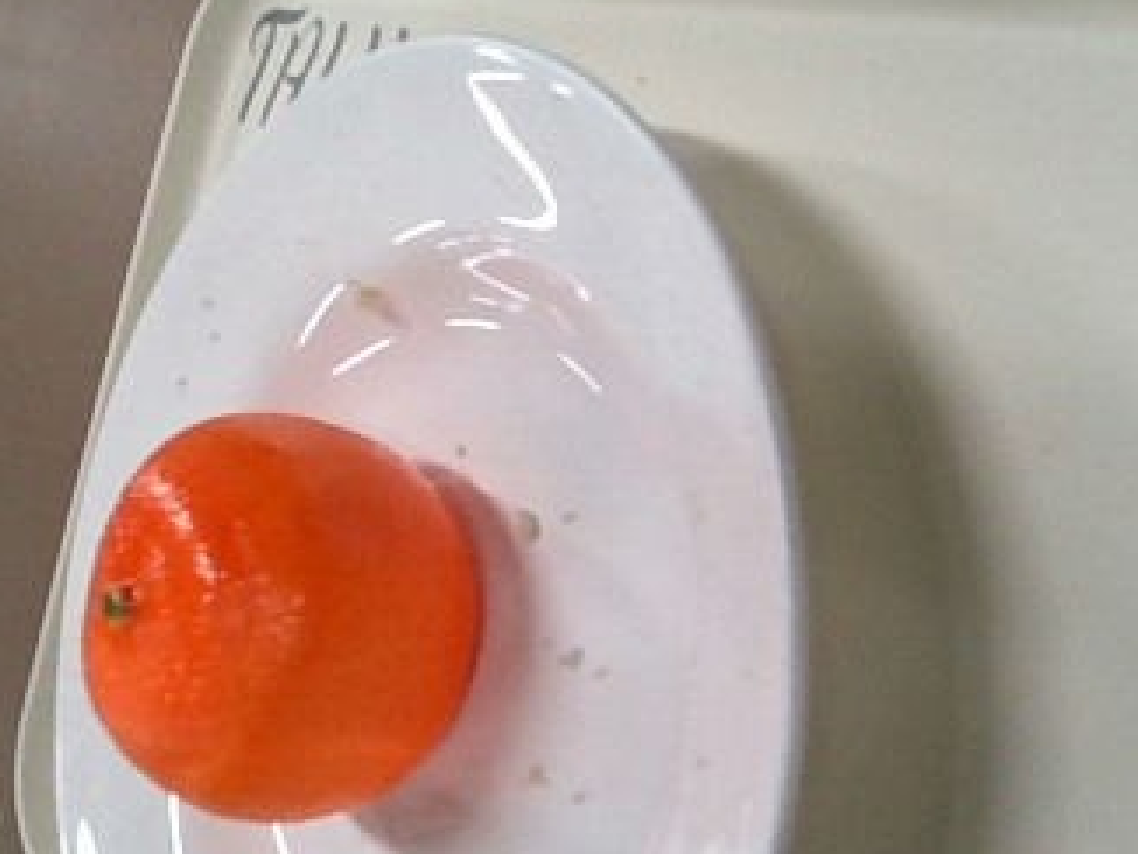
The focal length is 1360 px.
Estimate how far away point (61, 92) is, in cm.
46.5
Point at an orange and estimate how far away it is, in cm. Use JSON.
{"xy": [281, 617], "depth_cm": 20.6}
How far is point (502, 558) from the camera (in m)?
0.235
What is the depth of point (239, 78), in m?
0.356
